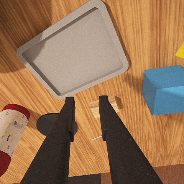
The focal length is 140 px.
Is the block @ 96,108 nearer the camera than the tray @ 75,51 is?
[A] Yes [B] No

B

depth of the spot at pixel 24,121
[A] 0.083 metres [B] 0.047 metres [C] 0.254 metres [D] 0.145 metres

C

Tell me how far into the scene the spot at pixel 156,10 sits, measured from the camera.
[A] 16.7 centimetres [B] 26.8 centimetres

A

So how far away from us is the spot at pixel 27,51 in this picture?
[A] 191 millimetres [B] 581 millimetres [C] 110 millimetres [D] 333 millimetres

A

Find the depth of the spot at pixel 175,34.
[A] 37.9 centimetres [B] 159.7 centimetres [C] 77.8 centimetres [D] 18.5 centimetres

D

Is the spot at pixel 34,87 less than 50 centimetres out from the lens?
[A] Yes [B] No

A

